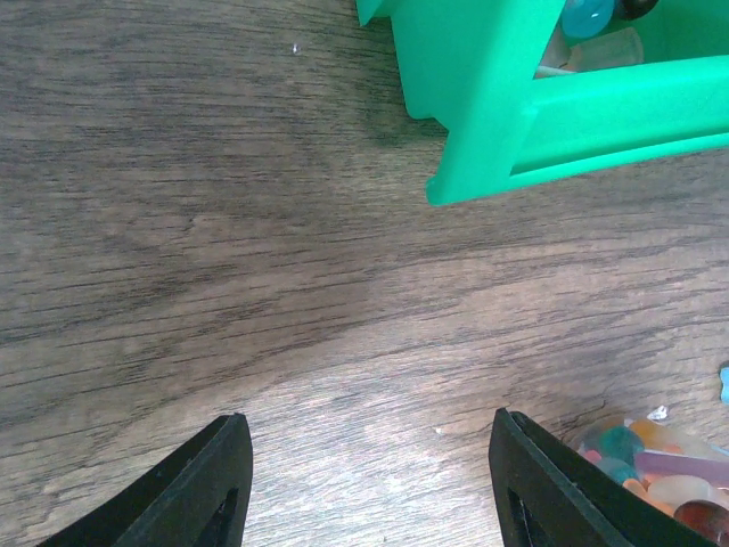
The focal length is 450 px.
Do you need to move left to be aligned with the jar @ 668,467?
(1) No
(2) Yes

1

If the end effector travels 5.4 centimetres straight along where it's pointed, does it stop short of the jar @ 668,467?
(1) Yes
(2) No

2

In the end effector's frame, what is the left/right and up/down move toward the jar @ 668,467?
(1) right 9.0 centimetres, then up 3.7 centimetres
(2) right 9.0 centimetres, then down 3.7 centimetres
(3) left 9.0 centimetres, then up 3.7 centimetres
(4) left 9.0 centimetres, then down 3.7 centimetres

2

